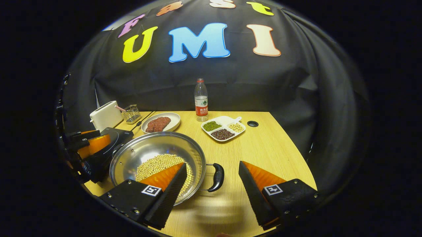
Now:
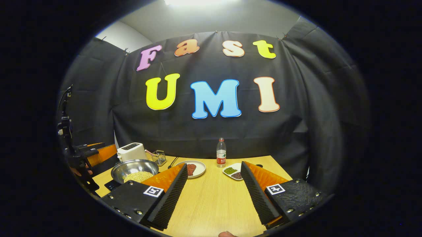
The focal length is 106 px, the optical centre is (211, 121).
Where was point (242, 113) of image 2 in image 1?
[231, 53]
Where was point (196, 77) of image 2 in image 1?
[177, 25]
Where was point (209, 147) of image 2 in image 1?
[189, 94]
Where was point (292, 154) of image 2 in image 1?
[296, 117]
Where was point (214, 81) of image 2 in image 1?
[196, 26]
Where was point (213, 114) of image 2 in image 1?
[194, 55]
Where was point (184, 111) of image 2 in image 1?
[160, 57]
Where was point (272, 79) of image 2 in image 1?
[270, 28]
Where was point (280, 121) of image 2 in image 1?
[282, 69]
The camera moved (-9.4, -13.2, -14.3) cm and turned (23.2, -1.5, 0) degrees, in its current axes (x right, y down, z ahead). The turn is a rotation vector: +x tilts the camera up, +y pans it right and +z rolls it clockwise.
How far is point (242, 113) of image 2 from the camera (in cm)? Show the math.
Match in image 1: (231, 53)
Lens distortion: too large to triangulate
Depth by eye ≈ 70.1 cm
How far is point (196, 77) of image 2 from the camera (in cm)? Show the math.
Match in image 1: (177, 25)
Lens distortion: too large to triangulate
Depth by eye ≈ 73.0 cm
